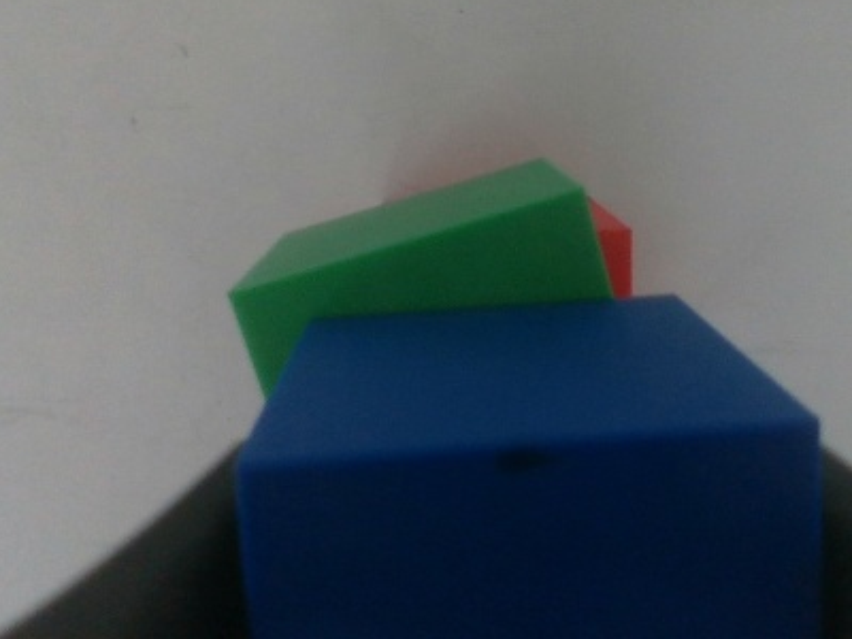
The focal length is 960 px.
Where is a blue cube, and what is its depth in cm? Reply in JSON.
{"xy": [527, 480], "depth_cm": 9.1}
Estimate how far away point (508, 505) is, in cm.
9.1
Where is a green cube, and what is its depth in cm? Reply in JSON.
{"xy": [420, 267], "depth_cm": 13.0}
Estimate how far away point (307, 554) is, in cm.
8.9
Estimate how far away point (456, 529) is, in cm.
9.0
